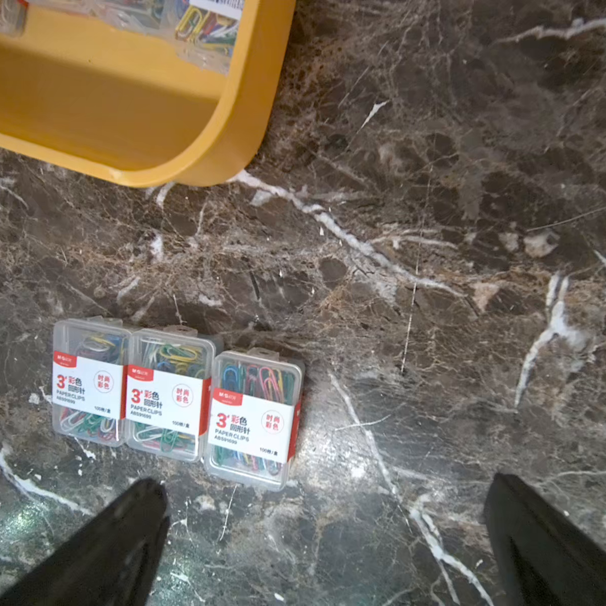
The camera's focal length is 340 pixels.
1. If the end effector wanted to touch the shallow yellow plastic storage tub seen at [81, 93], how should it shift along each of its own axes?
The hand-frame displacement from the fingertips to the shallow yellow plastic storage tub seen at [81, 93] is 154mm left, 102mm up and 177mm forward.
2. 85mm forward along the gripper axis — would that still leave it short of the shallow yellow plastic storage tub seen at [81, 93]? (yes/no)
yes
